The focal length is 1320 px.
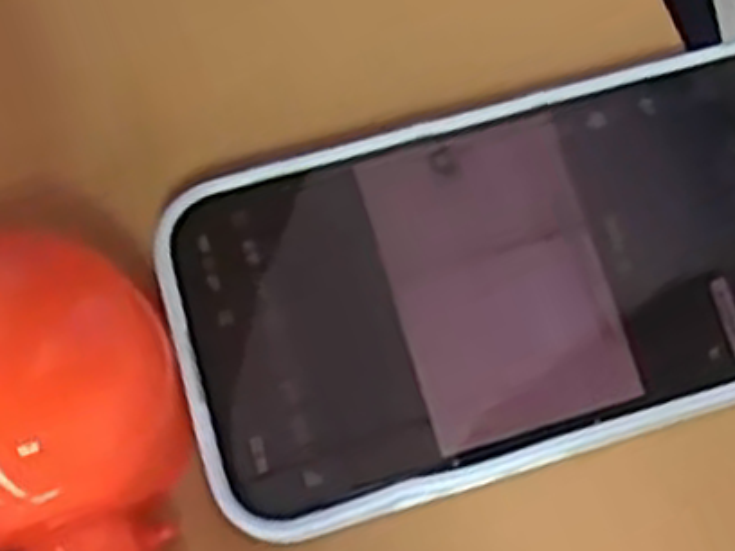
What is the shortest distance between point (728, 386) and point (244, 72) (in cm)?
12.6

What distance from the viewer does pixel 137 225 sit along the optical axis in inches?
11.68

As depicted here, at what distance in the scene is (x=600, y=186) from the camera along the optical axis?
275 mm

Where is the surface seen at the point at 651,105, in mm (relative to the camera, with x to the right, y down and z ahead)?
(61, -37, 279)

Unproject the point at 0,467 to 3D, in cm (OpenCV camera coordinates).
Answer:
(-6.7, 3.6, 25.5)

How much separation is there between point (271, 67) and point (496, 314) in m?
0.079

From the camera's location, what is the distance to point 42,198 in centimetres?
29.4

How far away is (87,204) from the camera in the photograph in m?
0.295

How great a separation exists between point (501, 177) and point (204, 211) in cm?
6.1

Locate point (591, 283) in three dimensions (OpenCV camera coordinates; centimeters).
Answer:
(4.6, 0.2, 26.9)

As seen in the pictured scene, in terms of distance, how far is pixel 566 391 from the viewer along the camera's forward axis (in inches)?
10.28

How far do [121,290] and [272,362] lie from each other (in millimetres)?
33

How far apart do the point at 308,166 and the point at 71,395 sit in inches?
2.58

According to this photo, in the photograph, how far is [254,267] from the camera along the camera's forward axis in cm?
27.3

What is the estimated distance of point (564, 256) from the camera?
271 millimetres

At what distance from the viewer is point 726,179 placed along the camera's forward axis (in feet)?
0.900

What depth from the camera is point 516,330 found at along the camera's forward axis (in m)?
0.267

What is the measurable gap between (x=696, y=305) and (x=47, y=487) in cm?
13.0
